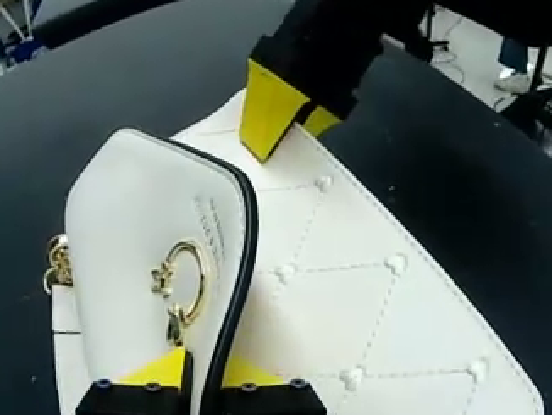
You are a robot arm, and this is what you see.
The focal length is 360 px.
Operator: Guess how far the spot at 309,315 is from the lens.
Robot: 12.2 cm
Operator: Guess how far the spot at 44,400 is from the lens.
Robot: 13.2 cm
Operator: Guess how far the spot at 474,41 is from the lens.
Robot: 220.3 cm
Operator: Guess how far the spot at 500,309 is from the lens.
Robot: 15.5 cm
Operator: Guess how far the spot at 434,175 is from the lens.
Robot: 21.9 cm
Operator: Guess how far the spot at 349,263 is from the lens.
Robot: 12.5 cm
